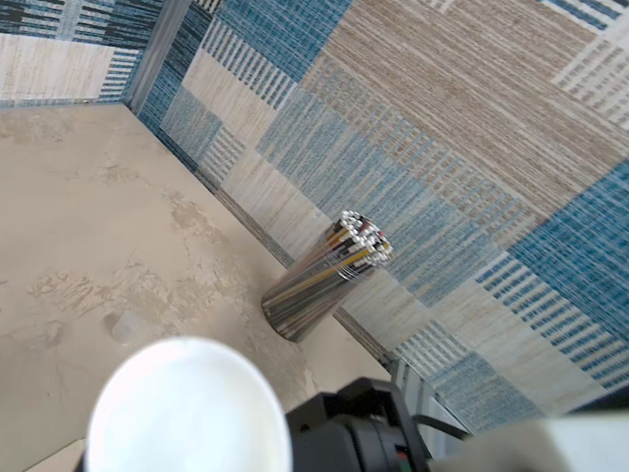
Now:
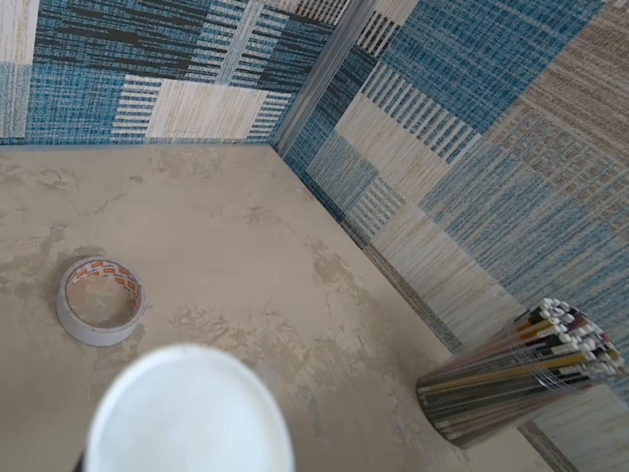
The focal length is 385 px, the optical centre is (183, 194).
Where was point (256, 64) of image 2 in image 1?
[98, 18]
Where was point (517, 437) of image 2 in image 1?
[333, 322]
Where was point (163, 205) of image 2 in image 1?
[8, 173]
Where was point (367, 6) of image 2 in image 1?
out of view
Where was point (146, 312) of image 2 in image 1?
[0, 288]
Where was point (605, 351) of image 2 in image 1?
[381, 243]
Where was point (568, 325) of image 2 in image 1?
[358, 229]
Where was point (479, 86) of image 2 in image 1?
[293, 40]
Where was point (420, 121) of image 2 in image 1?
[251, 73]
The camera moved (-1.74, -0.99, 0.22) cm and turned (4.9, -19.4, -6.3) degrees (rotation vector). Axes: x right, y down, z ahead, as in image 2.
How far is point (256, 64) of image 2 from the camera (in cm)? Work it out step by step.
In image 1: (98, 18)
Lens distortion: small, but non-square pixels can throw off triangulation
Estimated depth ≈ 72.0 cm
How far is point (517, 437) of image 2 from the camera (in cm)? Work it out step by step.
In image 1: (333, 322)
Lens distortion: small, but non-square pixels can throw off triangulation
Estimated depth ≈ 52.0 cm
